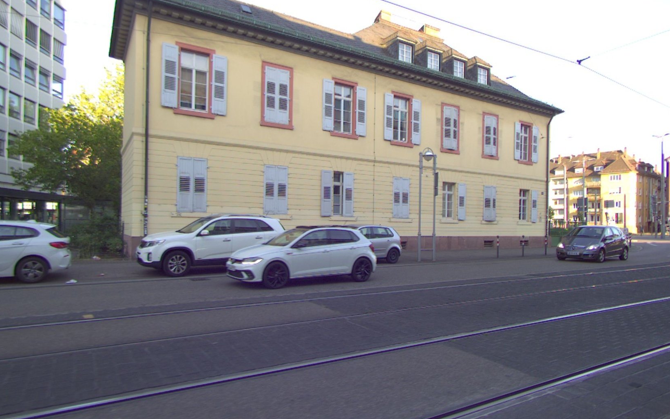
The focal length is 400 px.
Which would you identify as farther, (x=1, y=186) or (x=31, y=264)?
(x=1, y=186)

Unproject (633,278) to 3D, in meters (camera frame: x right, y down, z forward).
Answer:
(7.66, 1.69, 10.59)

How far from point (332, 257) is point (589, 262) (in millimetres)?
11402

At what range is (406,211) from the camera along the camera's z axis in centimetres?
2127

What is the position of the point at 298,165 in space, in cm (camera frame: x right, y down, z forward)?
(-163, -186, 1785)

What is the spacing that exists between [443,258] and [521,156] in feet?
45.6

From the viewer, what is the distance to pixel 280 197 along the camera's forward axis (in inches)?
682

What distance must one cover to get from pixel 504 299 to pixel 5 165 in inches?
1482

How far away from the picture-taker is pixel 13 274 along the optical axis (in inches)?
400

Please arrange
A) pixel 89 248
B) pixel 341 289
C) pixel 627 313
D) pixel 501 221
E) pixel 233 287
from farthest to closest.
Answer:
pixel 501 221 > pixel 89 248 > pixel 233 287 > pixel 341 289 > pixel 627 313

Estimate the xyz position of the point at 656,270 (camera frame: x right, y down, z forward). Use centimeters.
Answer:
(999, 182, 1285)

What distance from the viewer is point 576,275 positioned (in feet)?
36.4

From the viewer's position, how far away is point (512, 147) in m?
26.0

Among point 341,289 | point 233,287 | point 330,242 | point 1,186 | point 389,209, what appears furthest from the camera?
point 1,186

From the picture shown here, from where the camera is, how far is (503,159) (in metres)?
25.6

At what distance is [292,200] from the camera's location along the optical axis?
1768 centimetres

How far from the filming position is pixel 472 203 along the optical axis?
24057mm

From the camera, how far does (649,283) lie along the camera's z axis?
9.70 metres

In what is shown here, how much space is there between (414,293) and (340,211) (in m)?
11.3

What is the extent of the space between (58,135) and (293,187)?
1651 centimetres

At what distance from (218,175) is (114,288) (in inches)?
309

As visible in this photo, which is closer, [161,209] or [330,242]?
[330,242]

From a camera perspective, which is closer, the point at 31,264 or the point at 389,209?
the point at 31,264
